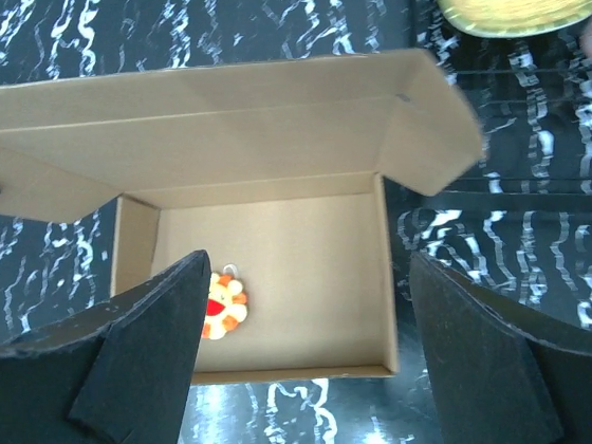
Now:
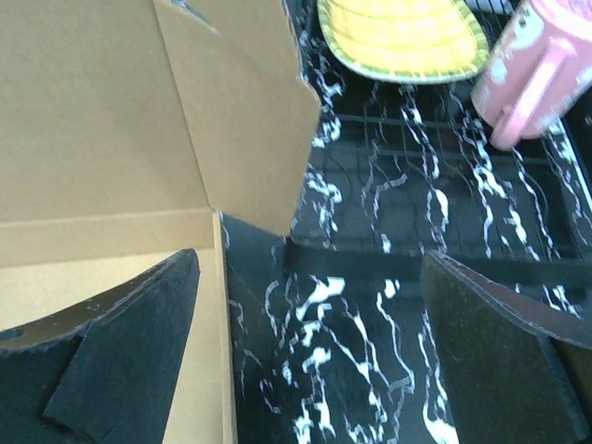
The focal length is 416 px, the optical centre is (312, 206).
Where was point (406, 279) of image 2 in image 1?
[510, 210]
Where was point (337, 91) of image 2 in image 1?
[453, 44]
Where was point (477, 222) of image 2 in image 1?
[577, 158]
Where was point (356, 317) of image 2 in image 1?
[470, 237]
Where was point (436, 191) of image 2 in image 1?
[539, 133]
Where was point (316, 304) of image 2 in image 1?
[438, 228]
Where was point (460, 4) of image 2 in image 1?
out of view
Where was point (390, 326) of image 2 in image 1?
[494, 243]
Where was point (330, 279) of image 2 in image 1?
[449, 210]
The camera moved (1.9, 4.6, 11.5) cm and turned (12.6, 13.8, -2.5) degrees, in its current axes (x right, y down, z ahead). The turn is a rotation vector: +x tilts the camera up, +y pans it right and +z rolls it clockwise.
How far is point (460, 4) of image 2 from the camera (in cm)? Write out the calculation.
Same point in image 1: out of view, so can't triangulate
Depth ≈ 44.3 cm
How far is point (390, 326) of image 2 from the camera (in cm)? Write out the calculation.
Same point in image 1: (494, 243)
Lens distortion: small
Corrected for the turn = (494, 243) rotated by (-12.6, -13.8, 2.5) degrees = (385, 338)
Shift in y = 338 - 326 = 12 px
Pixels from centre = 338 - 206 = 132 px
Depth = (focal length * move down - pixels from centre * move ahead) / shift = (416 * 4.6 - 132 * 11.5) / 12 = (1913.6 - 1518) / 12 = 395.6 / 12 = 33.0 cm
